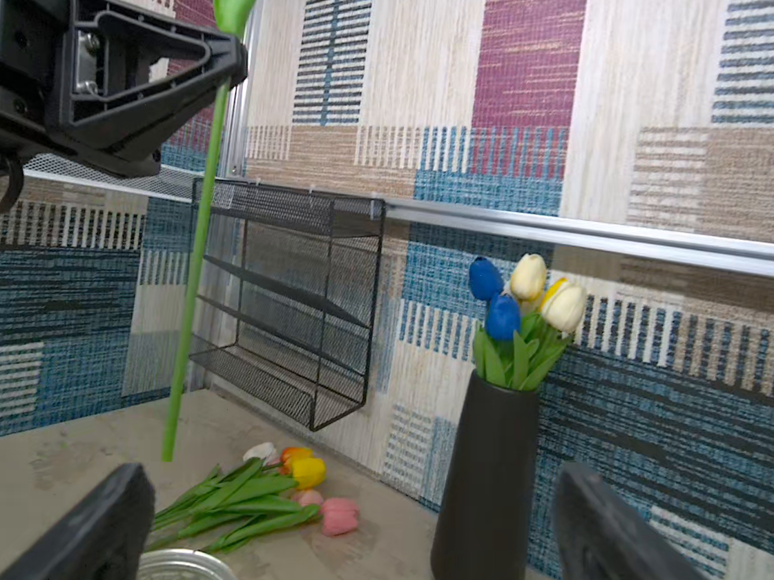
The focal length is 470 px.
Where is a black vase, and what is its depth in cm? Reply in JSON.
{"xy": [481, 536], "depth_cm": 46.9}
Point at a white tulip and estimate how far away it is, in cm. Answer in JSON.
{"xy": [532, 274], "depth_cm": 47.9}
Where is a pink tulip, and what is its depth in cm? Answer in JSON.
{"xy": [339, 510], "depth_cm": 55.0}
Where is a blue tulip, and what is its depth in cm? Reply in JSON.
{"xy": [505, 312], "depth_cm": 45.6}
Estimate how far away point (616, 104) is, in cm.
56.2
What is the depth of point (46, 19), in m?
0.204
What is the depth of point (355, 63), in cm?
79.7
